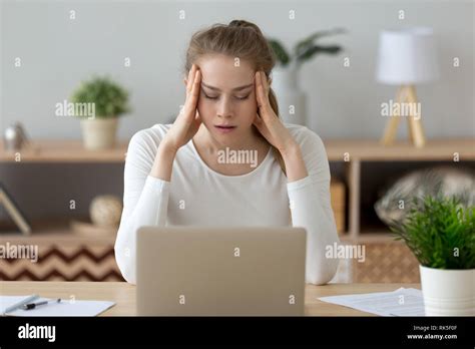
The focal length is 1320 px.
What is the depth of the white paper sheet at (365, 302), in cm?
391.2
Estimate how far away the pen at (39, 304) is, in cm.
375.9
